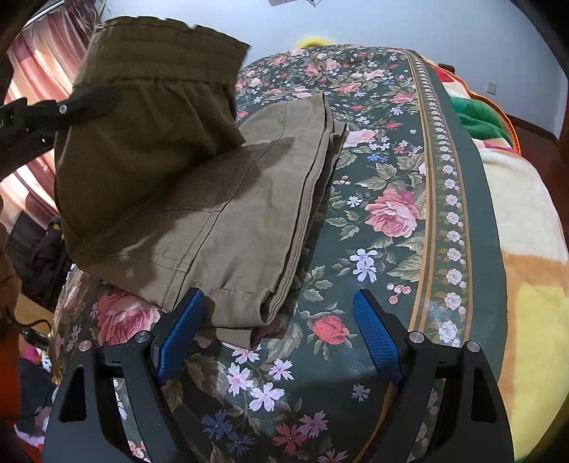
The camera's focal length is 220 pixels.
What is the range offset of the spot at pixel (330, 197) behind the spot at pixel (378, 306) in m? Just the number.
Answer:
0.109
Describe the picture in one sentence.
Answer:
A brown cloth garment is partly lifted above a dark green floral cover, with black gripper fingers in the foreground and another dark gripper at the left.
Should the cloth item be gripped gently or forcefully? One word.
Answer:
Gently
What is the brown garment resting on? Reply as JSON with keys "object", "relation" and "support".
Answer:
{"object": "brown garment", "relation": "on", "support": "floral bedspread"}
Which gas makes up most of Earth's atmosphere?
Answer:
Nitrogen
